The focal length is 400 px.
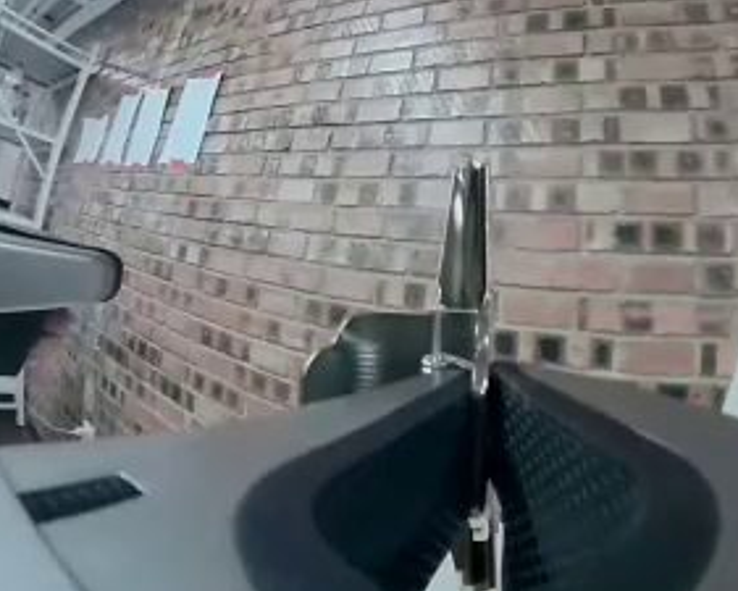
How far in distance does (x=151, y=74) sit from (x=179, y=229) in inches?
31.14

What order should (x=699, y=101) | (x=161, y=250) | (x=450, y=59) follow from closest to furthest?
(x=699, y=101)
(x=450, y=59)
(x=161, y=250)

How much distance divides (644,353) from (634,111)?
0.384 metres

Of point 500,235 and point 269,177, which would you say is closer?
point 500,235

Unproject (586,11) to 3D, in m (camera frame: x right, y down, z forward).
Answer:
(0.379, -0.503, 0.507)

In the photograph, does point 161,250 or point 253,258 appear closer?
point 253,258

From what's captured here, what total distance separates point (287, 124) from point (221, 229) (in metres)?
0.310

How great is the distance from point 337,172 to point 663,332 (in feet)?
2.205

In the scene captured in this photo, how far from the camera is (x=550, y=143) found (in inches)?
22.11

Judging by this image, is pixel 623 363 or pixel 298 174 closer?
pixel 623 363

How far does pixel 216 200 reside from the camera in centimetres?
103.9

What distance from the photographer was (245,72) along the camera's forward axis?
1.035 m

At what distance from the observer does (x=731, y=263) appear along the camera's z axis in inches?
16.27

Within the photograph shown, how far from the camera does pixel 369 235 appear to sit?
0.763 m

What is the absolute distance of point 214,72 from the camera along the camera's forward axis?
1131 millimetres

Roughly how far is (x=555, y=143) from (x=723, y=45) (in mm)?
352

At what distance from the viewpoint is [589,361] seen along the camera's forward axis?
540mm

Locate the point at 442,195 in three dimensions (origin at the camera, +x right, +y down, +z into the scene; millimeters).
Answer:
(125, -172, 677)

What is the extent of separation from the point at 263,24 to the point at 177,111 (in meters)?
0.422

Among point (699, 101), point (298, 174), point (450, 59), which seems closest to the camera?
point (699, 101)

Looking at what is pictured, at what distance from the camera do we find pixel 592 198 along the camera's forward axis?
1.731 feet

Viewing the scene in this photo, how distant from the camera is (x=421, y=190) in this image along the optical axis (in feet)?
2.299

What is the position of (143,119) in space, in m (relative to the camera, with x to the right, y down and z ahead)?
(-0.879, -0.578, 1.369)
